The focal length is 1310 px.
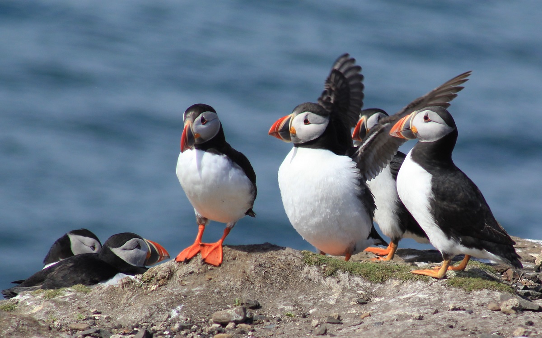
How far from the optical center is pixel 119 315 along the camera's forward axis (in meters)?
10.6

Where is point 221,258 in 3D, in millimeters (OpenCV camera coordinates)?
(-441, 802, 11656)

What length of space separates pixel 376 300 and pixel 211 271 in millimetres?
1639

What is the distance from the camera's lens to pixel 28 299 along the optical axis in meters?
11.6

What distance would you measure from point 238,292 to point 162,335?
1312 millimetres

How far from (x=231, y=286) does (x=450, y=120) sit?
2.38m

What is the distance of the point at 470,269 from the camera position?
12.0 m

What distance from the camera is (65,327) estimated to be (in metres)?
10.2

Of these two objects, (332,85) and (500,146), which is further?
(500,146)

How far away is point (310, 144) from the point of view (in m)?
13.0

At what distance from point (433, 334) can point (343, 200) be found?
414cm

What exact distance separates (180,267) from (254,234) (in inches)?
867

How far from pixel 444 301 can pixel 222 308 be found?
178 cm

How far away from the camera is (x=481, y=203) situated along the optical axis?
11211 mm

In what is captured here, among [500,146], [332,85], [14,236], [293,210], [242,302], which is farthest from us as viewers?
[500,146]

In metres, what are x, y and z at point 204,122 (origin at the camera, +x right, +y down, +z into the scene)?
(-0.63, -0.44, 12.36)

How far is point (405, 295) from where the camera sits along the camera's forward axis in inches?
413

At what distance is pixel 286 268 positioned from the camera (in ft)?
37.5

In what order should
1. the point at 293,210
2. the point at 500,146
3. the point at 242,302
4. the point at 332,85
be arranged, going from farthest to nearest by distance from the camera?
the point at 500,146 > the point at 332,85 > the point at 293,210 > the point at 242,302

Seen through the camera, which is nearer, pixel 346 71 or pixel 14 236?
pixel 346 71

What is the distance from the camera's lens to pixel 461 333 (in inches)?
336

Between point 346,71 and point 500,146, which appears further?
point 500,146

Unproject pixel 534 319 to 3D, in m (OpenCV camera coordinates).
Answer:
(1.85, 1.05, 9.16)
